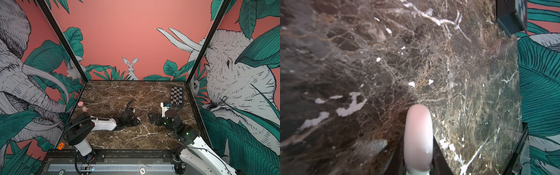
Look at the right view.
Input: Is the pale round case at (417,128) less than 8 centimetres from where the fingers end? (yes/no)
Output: yes
